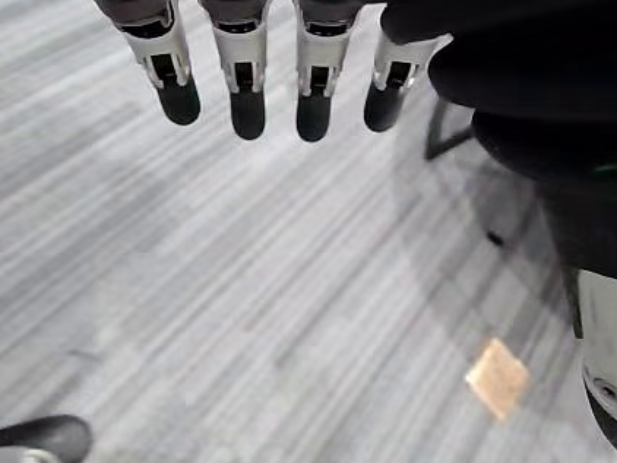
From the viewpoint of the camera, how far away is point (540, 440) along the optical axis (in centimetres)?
78.3

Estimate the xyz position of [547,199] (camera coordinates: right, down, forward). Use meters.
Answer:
(0.041, -0.006, 0.079)

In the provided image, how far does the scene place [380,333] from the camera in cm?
68.6

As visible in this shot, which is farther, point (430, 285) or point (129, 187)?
point (430, 285)

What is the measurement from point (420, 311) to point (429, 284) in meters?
0.05

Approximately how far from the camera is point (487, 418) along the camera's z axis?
740mm

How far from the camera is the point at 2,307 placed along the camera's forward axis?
0.47 metres

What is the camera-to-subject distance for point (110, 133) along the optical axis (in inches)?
22.51

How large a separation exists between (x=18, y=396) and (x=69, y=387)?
0.05 meters

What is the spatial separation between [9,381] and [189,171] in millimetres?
324

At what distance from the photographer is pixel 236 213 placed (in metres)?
0.62

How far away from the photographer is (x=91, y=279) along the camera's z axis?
51.5 cm

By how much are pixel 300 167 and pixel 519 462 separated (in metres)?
0.61

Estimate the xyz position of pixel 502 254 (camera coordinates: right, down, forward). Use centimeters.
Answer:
(36.5, 4.5, 85.2)

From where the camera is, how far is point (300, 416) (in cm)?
59.1

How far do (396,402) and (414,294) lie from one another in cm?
17.4

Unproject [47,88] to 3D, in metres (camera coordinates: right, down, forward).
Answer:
(-0.331, -0.181, 0.554)

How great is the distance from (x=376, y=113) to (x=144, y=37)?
0.287ft

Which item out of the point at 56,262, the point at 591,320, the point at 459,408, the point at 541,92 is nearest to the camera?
the point at 541,92

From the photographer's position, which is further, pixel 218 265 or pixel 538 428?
pixel 538 428

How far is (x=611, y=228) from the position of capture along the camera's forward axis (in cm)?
7.3

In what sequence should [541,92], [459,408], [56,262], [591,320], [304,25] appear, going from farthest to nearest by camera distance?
[459,408] > [56,262] > [304,25] > [591,320] > [541,92]
